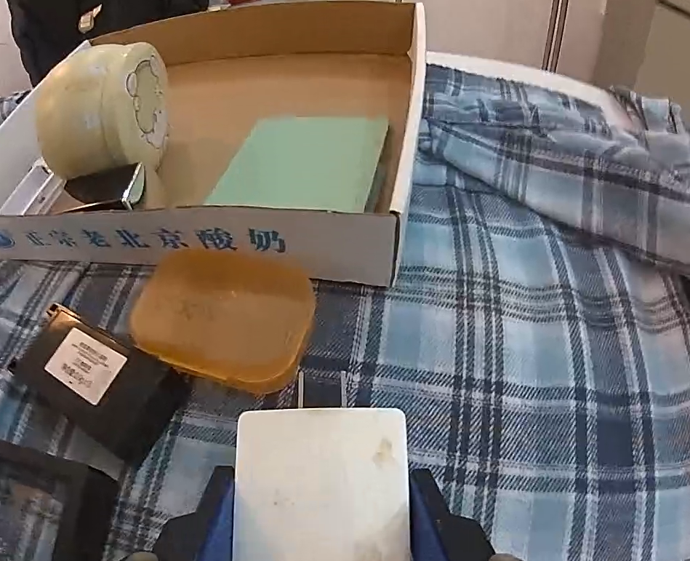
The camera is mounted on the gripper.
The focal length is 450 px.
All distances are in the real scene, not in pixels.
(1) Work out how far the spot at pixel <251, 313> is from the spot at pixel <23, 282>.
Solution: The spot at pixel <23, 282> lies at a distance from the spot at pixel <251, 313> of about 13.2 centimeters.
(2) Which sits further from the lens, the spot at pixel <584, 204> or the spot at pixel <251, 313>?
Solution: As for the spot at pixel <251, 313> and the spot at pixel <584, 204>, the farther away is the spot at pixel <584, 204>.
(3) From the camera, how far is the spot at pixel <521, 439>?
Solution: Measured from the camera, the spot at pixel <521, 439> is 12.7 centimeters away.
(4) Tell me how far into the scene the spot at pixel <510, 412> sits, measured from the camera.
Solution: From where the picture was taken, the spot at pixel <510, 412> is about 13.3 centimeters away.
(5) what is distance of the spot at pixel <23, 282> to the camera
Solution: The photo places the spot at pixel <23, 282> at a depth of 17.8 centimeters.
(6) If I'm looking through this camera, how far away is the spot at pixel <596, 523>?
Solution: The distance between the lens and the spot at pixel <596, 523> is 10.7 centimeters.
